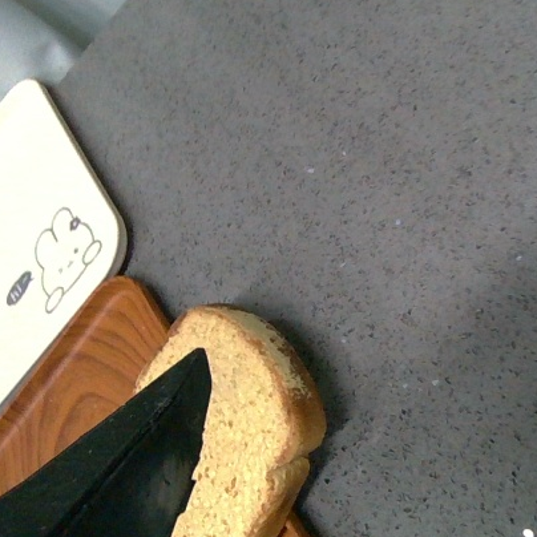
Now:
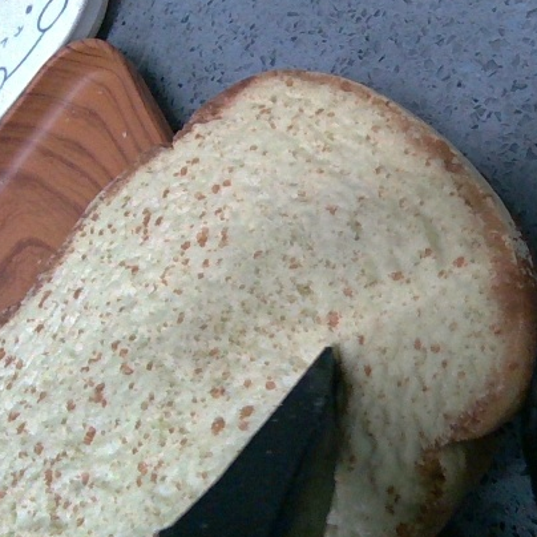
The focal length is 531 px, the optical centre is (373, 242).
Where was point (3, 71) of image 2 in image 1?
[61, 289]
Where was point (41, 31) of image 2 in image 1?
[85, 264]
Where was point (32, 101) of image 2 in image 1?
[87, 311]
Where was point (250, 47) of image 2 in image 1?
[208, 275]
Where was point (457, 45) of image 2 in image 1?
[305, 276]
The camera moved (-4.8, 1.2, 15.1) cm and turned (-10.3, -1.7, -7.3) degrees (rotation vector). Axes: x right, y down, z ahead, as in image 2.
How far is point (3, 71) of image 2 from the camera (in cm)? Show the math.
Match in image 1: (61, 289)
Lens distortion: too large to triangulate
Depth by eye ~ 22.9 cm
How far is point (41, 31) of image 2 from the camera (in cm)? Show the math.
Match in image 1: (85, 264)
Lens distortion: small
Corrected for the turn = (85, 264) rotated by (10.3, 1.7, 7.3) degrees = (107, 133)
Parallax in y = 133 - 31 = 102 px
Pixels from centre = 133 - 242 = -109 px
Depth = (focal length * move down - pixels from centre * move ahead) / parallax = (531 * 1.2 - (-109) * 15.1) / 102 = (637.2 - (-1645.9)) / 102 = 2283.1 / 102 = 22.4 cm
